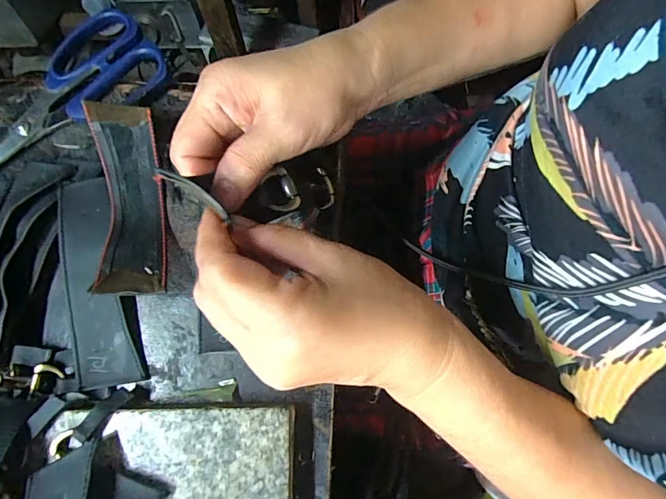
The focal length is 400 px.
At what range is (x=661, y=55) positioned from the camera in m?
0.17

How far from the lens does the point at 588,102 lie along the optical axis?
0.640 ft

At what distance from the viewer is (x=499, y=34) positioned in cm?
25.4

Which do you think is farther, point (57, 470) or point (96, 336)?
point (96, 336)

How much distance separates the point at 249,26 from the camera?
0.81 meters

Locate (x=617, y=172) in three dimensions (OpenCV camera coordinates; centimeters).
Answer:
(13.3, -3.6, 18.6)

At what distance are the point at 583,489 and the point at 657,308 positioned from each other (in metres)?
0.10

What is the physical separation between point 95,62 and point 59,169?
0.08m

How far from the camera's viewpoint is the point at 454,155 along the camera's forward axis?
13.22 inches

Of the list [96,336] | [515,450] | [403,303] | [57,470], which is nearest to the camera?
[403,303]

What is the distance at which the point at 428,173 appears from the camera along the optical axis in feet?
1.31

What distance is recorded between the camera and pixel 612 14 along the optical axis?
0.595 feet

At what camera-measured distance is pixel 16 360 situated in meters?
0.25

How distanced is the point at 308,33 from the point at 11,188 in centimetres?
70.1

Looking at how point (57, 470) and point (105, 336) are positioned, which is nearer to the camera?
point (57, 470)

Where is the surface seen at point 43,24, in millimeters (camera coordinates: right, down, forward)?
(-691, -537, 950)

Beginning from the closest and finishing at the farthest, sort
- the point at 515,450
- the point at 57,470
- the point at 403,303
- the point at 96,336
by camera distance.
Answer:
the point at 403,303 < the point at 515,450 < the point at 57,470 < the point at 96,336

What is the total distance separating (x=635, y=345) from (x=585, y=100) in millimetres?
119

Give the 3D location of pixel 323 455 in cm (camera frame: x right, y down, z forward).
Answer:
(-0.6, 12.5, 24.2)

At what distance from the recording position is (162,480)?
225mm

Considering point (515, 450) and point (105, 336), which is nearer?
point (515, 450)

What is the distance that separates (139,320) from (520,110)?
31.5cm

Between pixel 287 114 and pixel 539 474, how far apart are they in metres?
0.21
